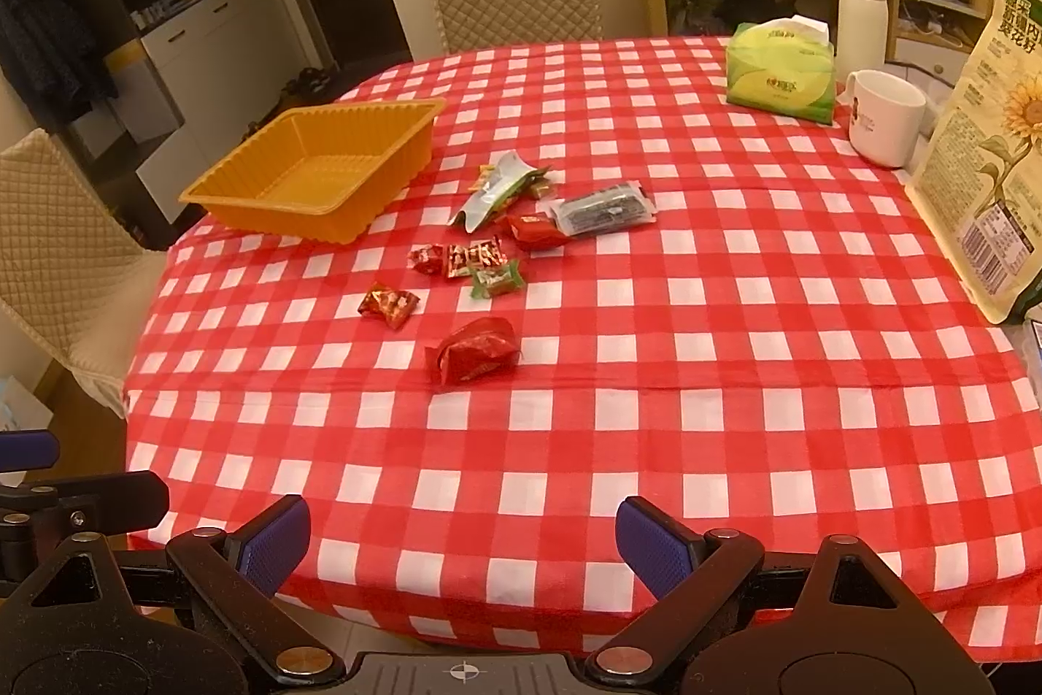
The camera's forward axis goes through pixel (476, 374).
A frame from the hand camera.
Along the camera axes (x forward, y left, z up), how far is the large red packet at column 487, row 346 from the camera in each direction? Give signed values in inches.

14.1, -0.6, 0.6

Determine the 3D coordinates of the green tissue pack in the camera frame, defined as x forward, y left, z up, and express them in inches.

17.9, -13.6, 13.3

